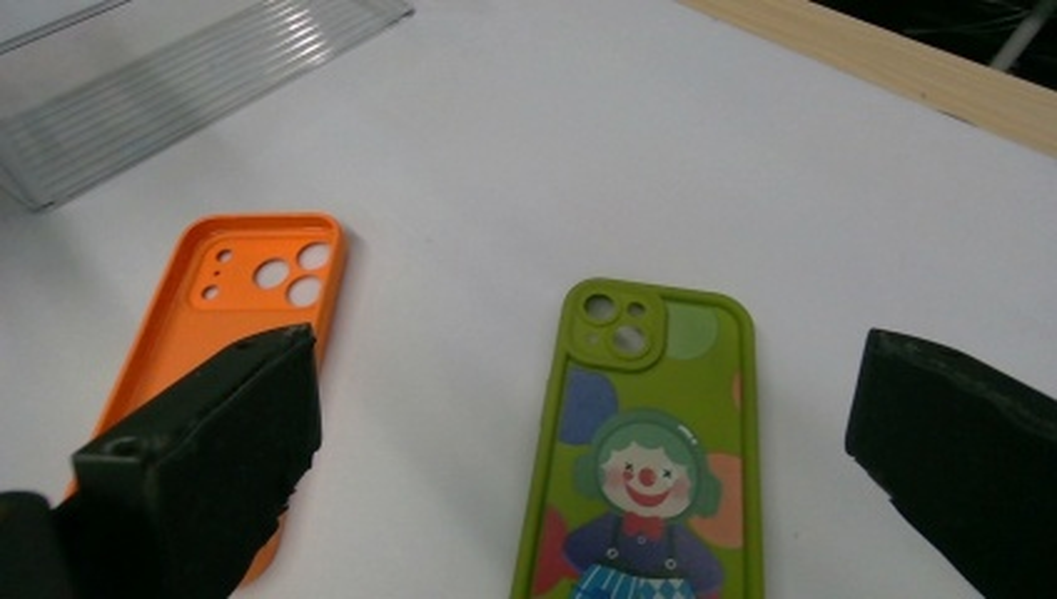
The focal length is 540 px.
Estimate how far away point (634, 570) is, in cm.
16.6
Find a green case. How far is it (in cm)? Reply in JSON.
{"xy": [639, 530], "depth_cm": 17.2}
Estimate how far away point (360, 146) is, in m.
0.293
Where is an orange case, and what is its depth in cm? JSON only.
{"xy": [248, 270], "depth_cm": 24.6}
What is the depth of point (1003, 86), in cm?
32.6
